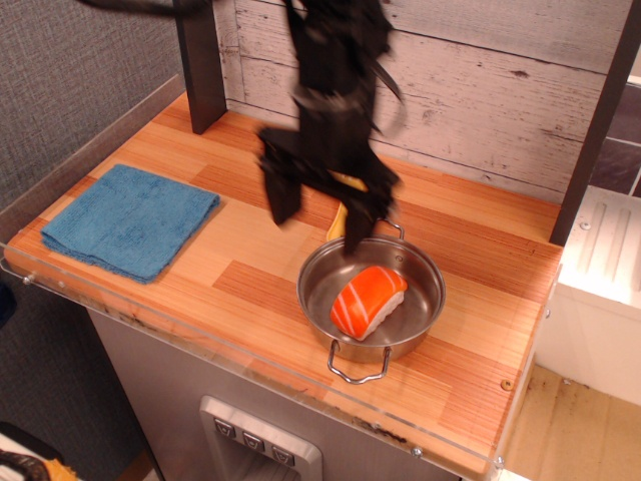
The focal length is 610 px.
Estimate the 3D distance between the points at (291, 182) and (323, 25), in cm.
12.0
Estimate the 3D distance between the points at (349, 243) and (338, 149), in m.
0.064
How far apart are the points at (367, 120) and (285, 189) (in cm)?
7.5
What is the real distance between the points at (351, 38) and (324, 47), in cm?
1.5
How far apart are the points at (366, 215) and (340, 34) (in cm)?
10.6
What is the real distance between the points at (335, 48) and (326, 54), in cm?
0.7
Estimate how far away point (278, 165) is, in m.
0.395
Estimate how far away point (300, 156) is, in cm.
37.4
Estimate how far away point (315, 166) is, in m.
0.368
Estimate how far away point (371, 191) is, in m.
0.368
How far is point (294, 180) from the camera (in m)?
0.401
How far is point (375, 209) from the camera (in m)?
0.371
